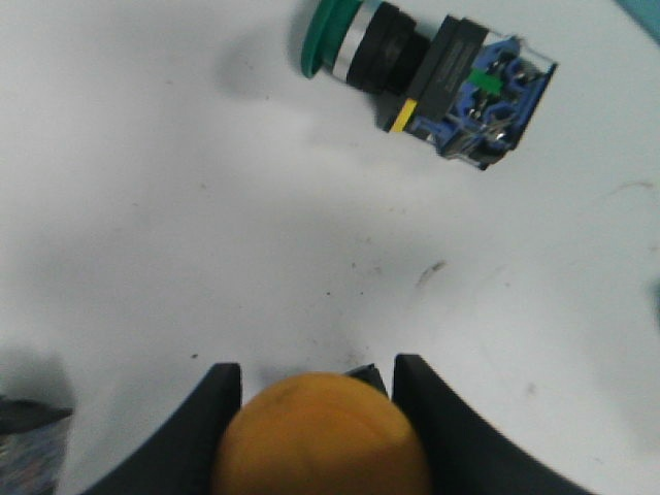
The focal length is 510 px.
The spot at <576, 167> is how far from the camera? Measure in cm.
About 19.8 cm

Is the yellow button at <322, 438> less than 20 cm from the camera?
Yes

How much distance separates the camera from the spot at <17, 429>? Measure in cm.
About 15.7 cm

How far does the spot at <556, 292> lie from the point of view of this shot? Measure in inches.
About 7.7 in

